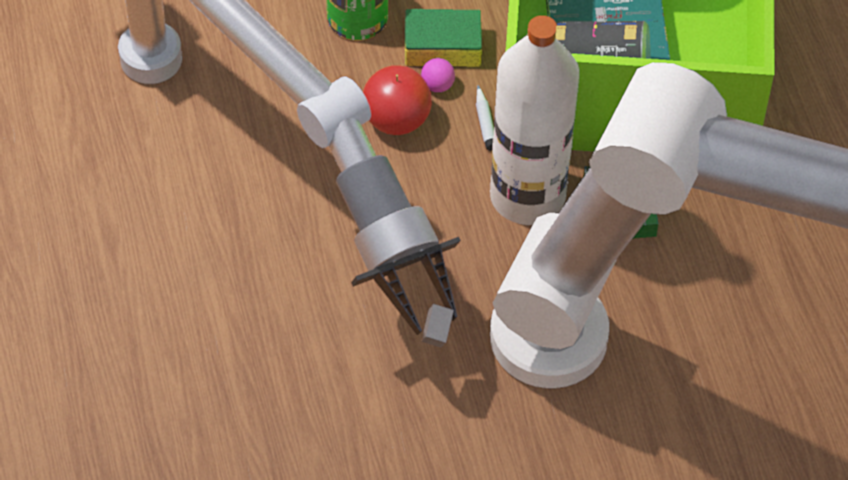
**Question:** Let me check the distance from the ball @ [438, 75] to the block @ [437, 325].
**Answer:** approx. 1.3 ft

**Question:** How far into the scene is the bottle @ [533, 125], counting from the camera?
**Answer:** approx. 9.1 ft

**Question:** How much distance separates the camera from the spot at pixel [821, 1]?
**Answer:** approx. 10.2 ft

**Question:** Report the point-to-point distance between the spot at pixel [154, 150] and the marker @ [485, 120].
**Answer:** approx. 1.3 ft

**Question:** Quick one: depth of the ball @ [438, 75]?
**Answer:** approx. 9.8 ft

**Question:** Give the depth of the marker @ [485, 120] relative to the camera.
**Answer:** approx. 9.8 ft

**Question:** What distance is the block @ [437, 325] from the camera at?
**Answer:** approx. 9.0 ft

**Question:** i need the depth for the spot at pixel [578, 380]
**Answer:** approx. 9.2 ft

